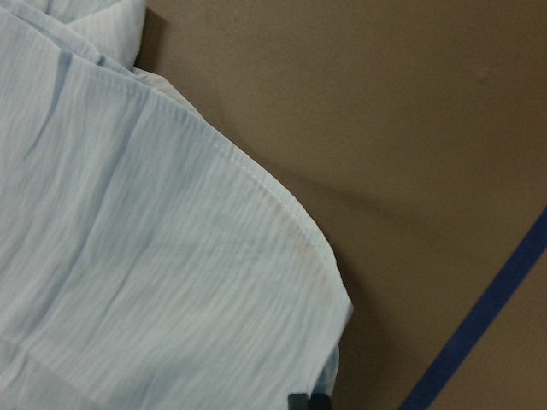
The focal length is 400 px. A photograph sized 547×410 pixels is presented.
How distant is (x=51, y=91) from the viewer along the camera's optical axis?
0.220 meters

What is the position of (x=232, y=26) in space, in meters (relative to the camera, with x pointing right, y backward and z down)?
(-0.022, -0.206, -0.092)

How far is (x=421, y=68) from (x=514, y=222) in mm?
81

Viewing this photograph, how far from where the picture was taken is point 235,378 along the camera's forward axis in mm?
188

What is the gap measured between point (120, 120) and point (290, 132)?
0.090 meters

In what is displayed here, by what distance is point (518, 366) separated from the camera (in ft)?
0.566

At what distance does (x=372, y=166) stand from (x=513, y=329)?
0.312 ft

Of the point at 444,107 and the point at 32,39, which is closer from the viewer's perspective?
the point at 444,107

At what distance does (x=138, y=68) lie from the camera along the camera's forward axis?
215 millimetres

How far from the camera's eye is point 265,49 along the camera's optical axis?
20.2 centimetres

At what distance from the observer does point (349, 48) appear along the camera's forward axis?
0.632 feet

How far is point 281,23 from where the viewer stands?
20.1 centimetres

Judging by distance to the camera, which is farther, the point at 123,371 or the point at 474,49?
the point at 123,371

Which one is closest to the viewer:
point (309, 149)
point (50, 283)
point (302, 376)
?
point (302, 376)

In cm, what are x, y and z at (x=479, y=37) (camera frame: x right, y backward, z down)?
(9.3, -18.0, -7.6)

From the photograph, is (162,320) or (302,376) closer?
(302,376)

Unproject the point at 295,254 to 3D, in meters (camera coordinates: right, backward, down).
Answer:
(0.010, -0.188, 0.024)

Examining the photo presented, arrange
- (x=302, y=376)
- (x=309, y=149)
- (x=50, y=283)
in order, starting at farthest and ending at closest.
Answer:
(x=50, y=283)
(x=309, y=149)
(x=302, y=376)

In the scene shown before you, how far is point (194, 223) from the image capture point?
20.3 centimetres

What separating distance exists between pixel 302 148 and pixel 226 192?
0.044 m

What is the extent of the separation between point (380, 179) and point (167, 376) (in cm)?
14.2

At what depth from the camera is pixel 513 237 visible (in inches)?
6.87

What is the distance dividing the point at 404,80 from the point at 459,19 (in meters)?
0.037
